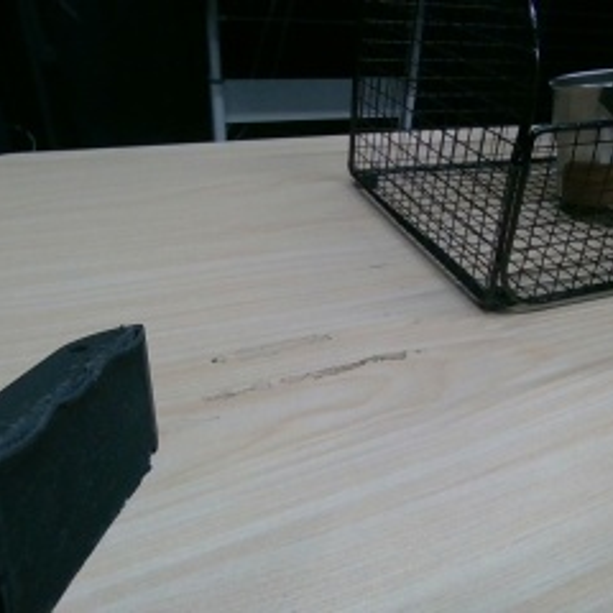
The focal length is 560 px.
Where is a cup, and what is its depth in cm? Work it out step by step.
Pixel: (588, 174)
Edges: (601, 70), (610, 205)
Span in the image = sqrt((610 - 601)^2 + (205 - 70)^2) = 135 px
Physical span ≈ 10.3 cm
Distance from the camera = focal length * physical span / span in the image = 560 * 10.3 / 135 = 42.7 cm
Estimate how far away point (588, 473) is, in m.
0.209
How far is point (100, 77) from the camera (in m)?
1.667
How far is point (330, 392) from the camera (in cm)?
23.8
